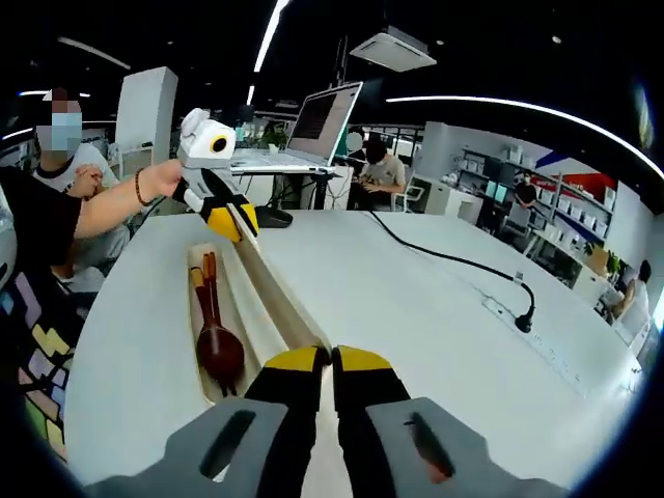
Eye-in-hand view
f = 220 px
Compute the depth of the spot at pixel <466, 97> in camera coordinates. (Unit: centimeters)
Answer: roughly 248.2 centimeters
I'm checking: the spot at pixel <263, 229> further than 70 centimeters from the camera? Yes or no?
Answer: no
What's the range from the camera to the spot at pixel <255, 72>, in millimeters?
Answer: roughly 3186 millimeters
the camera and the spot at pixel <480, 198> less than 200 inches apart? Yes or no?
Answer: yes
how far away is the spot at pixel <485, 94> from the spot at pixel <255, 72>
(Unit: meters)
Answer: roughly 4.304 meters
